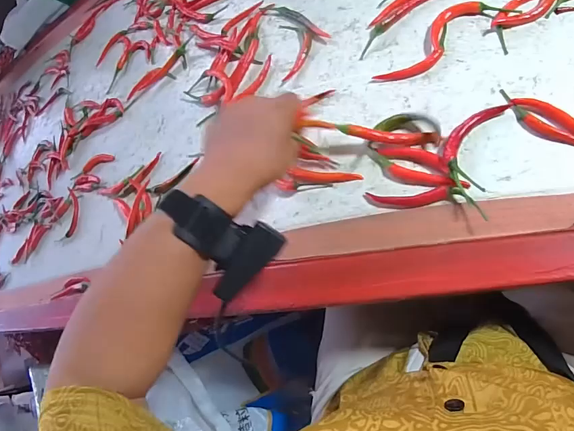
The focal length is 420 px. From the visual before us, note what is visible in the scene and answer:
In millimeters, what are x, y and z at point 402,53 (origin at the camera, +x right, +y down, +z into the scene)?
(113, -175, 404)

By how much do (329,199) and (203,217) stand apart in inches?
5.63

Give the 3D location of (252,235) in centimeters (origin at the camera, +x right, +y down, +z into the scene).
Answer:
(-2.7, 1.5, 32.8)

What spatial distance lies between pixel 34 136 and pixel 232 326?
56.3 centimetres

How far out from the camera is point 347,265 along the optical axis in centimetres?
36.9

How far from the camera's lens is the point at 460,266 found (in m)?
0.321

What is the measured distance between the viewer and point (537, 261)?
293 millimetres

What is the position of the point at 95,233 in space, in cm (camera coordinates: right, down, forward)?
(-27.6, 1.5, 55.3)

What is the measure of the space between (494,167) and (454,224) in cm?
6.6

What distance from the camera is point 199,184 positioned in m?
0.336

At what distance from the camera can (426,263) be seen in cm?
33.7

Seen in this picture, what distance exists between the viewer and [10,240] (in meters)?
0.703

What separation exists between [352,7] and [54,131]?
56.3 centimetres

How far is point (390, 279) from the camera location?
0.346m

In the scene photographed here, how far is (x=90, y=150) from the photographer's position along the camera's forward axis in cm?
61.5

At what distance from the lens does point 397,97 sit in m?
0.396
